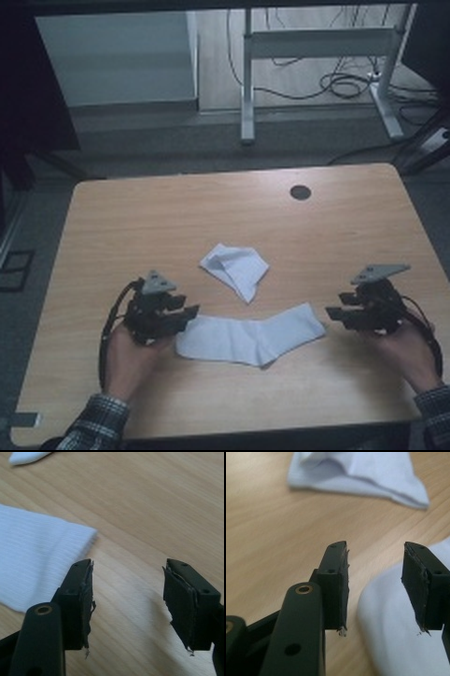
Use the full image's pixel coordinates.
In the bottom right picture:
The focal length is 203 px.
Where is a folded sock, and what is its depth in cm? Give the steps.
Location: (360, 474)
Edges: (292, 460), (421, 482)
Size in the image = sqrt((421 - 292)**2 + (482 - 460)**2) = 131 px
Physical size ~ 13.2 cm
Distance from the camera = focal length * physical size / size in the image = 203 * 13.2 / 131 = 20.5 cm
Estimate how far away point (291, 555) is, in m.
0.16
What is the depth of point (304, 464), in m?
0.19
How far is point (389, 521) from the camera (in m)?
0.19
